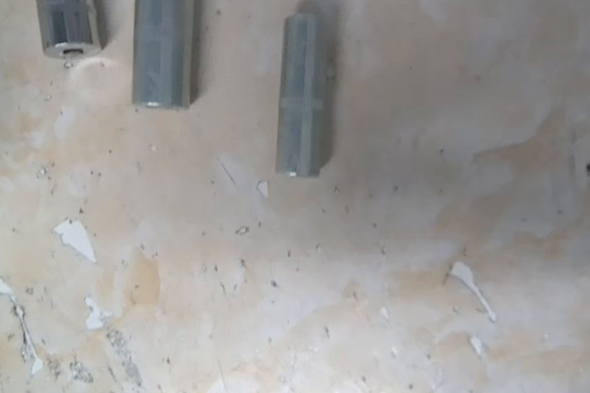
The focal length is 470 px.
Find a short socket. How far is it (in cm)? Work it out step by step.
Pixel: (66, 8)
Edges: (38, 17), (95, 9)
Size in the image = sqrt((95 - 38)**2 + (17 - 9)**2) = 58 px
Actual size ~ 1.9 cm
Depth = focal length * actual size / size in the image = 470 * 1.9 / 58 = 15.4 cm
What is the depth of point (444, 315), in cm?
15.3
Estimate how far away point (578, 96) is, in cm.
14.2
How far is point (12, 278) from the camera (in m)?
0.192
